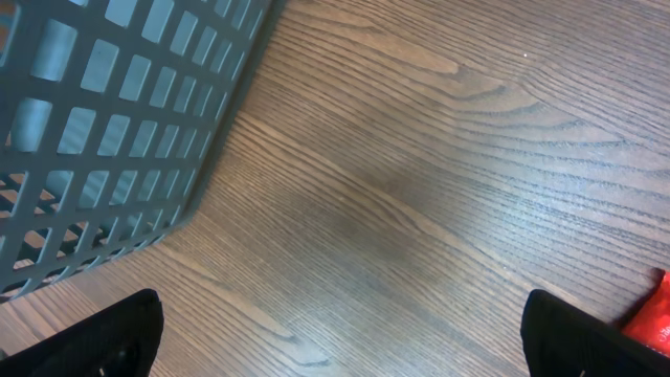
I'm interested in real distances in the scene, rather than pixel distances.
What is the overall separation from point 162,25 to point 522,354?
23.9 centimetres

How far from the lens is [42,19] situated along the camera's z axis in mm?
142

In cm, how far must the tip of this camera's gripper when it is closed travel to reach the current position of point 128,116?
18.0

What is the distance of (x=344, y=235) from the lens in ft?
1.018

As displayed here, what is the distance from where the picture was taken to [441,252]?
288 millimetres

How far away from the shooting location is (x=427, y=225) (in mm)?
290

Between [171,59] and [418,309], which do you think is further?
[418,309]

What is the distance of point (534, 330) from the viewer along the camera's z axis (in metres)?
0.083

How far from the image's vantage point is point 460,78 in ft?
0.923

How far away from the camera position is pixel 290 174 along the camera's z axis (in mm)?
324

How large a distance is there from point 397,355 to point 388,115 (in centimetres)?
21.1

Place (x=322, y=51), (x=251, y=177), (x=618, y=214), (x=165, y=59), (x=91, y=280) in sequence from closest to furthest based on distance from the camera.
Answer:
(x=165, y=59) → (x=618, y=214) → (x=322, y=51) → (x=251, y=177) → (x=91, y=280)

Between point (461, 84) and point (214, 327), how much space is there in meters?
0.333

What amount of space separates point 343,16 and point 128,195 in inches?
9.17

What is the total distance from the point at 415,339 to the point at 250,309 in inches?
6.32

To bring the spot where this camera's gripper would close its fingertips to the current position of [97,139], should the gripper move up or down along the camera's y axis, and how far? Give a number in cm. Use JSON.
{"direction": "up", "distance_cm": 6.2}

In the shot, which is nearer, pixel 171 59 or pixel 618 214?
pixel 171 59

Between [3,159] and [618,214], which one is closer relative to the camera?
[3,159]

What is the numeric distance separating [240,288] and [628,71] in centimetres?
37.6

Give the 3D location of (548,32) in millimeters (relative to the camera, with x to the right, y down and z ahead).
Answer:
(165, -123, 263)

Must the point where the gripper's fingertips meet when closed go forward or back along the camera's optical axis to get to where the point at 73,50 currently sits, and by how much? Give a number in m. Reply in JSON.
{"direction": "forward", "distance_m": 0.061}

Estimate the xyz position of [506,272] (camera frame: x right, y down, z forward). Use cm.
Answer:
(13.7, 6.8, 27.4)

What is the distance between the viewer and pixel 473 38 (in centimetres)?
27.8

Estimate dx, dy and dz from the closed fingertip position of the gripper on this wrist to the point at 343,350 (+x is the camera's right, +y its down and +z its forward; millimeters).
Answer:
(7, 115, 218)

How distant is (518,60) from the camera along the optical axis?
26.9 centimetres

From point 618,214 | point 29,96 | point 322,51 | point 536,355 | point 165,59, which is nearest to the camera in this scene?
point 536,355

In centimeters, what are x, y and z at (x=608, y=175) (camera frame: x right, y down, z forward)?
(20.5, -1.1, 25.4)
